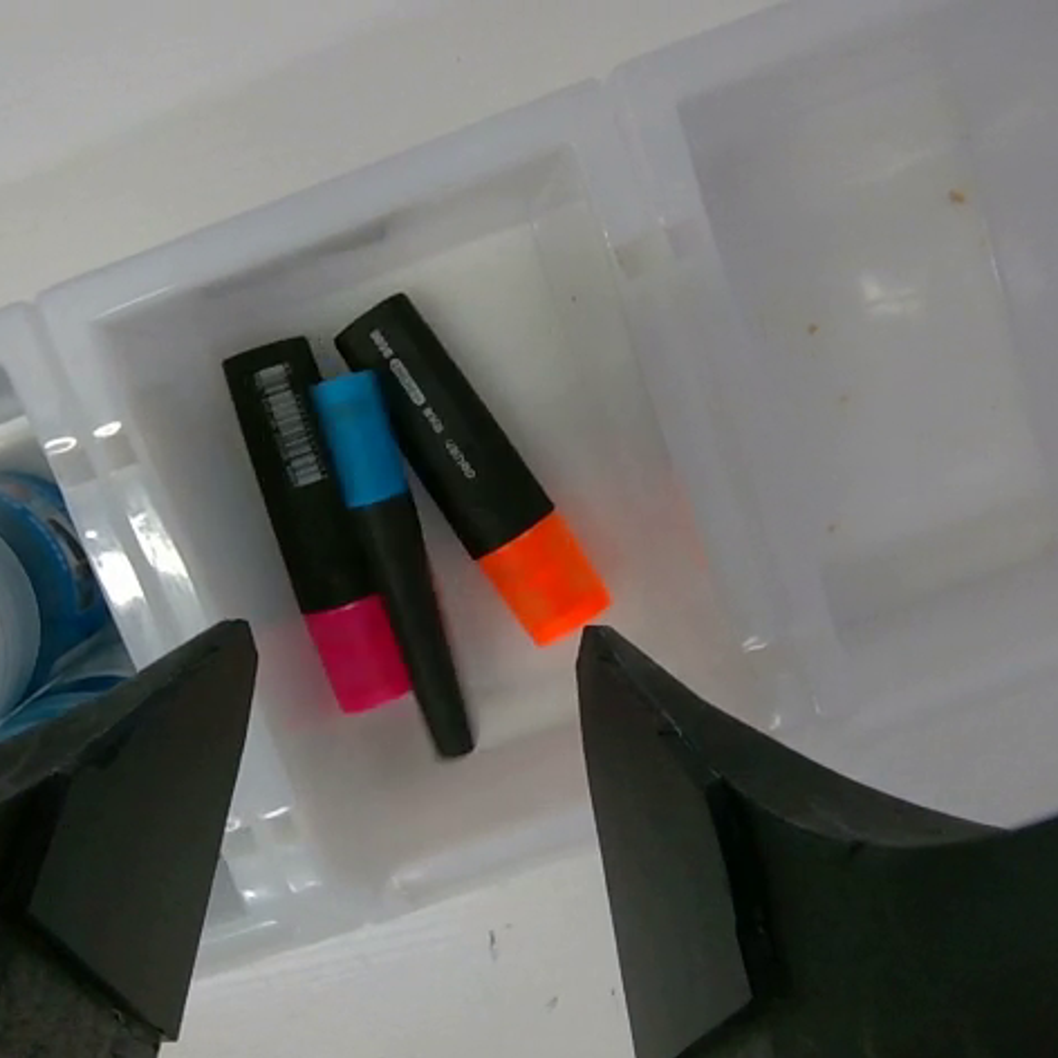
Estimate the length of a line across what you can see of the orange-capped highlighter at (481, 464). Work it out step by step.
Physical size ≈ 2.6 cm
Opposite edges: (434, 496), (512, 444)
Size in the image = sqrt((512 - 434)^2 + (496 - 444)^2) = 94 px
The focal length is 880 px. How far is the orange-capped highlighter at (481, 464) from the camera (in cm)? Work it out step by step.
Distance = focal length * physical size / size in the image = 880 * 2.6 / 94 = 24.3 cm
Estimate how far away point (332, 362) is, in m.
0.250
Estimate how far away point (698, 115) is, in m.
0.172
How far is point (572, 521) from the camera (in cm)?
25.8
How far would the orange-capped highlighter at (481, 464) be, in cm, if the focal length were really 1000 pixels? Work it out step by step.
Distance = focal length * physical size / size in the image = 1000 * 2.6 / 94 = 27.7 cm
